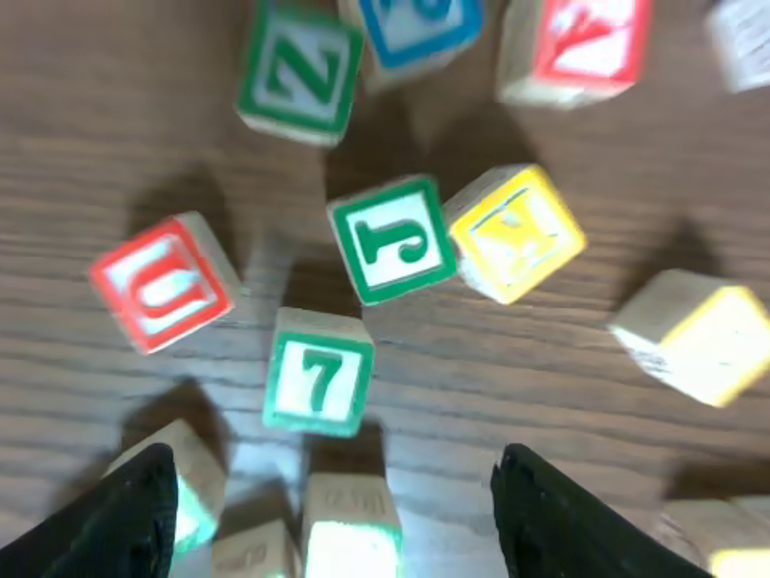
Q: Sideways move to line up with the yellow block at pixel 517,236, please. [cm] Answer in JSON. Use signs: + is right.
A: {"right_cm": 5.5}
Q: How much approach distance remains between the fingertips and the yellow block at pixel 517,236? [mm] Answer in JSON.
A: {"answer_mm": 73}
